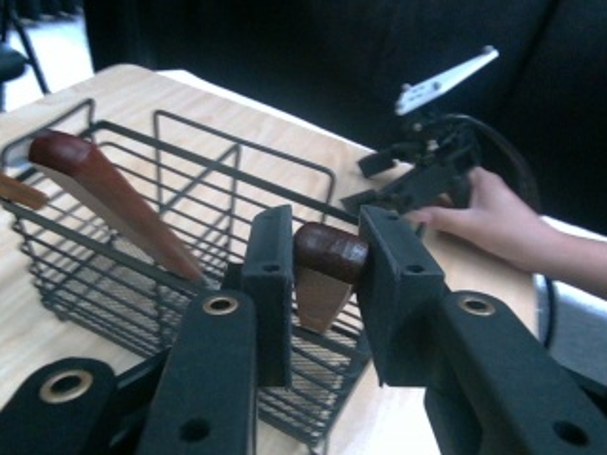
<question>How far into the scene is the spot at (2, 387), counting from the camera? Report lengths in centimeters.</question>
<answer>It's roughly 24.7 cm from the lens.</answer>
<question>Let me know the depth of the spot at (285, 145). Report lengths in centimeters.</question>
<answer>It's about 51.5 cm away.</answer>
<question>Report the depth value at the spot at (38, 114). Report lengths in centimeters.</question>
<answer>I'd say 46.9 cm.</answer>
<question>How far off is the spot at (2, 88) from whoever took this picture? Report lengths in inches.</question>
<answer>Roughly 44.2 in.</answer>
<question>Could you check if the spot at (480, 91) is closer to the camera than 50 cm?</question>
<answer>no</answer>
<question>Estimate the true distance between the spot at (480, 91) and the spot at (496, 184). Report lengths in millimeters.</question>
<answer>That's roughly 878 mm.</answer>
